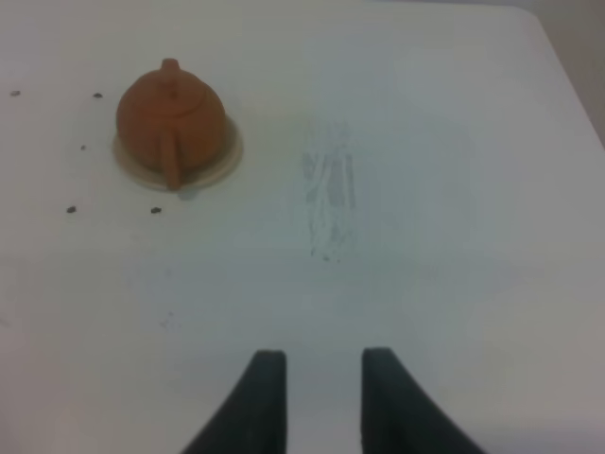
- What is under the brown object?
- A pale round plate
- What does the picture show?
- A rounded brown object with a handle sits on a pale round plate on a whitish surface, with two dark gripper fingers at the bottom edge.
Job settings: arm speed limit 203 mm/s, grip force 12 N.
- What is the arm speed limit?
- The arm speed limit is 203 mm/s.
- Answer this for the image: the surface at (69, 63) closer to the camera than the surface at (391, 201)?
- no
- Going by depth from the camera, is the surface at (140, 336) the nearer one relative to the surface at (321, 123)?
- yes
